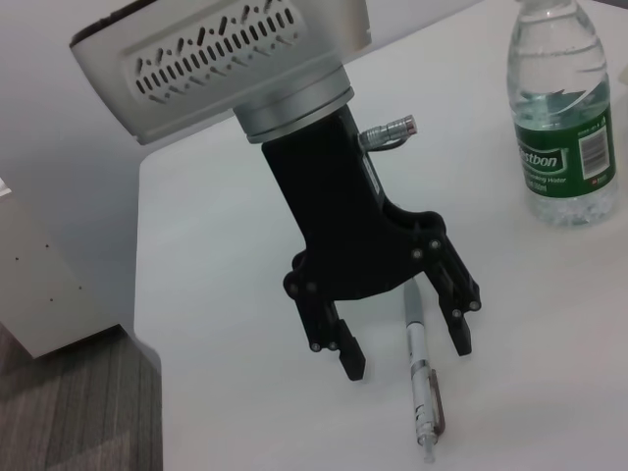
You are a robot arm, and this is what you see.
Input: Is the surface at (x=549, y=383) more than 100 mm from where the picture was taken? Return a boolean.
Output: true
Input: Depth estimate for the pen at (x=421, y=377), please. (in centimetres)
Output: Approximately 35.2 cm.
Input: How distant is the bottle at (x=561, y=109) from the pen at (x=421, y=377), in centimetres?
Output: approx 18.3 cm
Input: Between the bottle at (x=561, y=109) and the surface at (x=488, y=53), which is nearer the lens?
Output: That would be the bottle at (x=561, y=109).
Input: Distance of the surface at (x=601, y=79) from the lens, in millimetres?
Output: Looks like 360 mm.
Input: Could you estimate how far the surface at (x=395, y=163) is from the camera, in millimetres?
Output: Maybe 572 mm.
